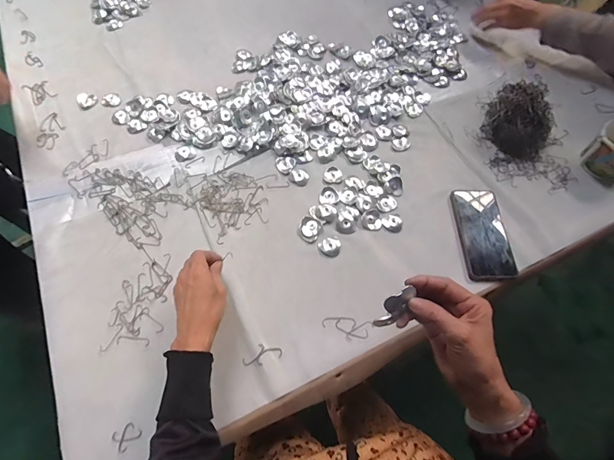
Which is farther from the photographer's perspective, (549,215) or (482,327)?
(549,215)

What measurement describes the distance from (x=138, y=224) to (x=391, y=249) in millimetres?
428

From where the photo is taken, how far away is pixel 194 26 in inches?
32.86

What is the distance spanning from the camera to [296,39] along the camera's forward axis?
805 mm

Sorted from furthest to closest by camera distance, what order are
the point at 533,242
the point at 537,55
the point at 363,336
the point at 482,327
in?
the point at 537,55 → the point at 533,242 → the point at 363,336 → the point at 482,327

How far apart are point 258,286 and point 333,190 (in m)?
0.220

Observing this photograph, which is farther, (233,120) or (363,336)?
(233,120)

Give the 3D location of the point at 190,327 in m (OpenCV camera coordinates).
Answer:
(-0.136, 0.114, 0.409)

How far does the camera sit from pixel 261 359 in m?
0.497

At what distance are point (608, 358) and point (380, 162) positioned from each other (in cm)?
126.6

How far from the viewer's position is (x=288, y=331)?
52.0cm

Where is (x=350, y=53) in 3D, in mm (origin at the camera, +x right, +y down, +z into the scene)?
(100, -409, 809)

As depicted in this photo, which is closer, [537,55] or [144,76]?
[144,76]

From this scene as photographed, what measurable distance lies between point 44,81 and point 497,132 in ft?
3.095

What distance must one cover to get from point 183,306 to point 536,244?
0.572 meters

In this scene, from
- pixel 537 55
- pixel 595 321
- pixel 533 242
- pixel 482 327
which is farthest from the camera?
pixel 595 321

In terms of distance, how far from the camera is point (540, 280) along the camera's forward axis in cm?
137.7

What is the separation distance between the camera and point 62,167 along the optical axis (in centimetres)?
64.1

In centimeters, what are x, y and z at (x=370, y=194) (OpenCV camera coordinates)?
(11.5, -6.5, 63.3)

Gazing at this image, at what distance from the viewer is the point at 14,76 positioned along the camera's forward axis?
2.431 ft

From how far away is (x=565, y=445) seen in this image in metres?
1.206

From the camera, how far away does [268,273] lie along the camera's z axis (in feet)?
1.833

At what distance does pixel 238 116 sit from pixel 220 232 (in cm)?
24.8
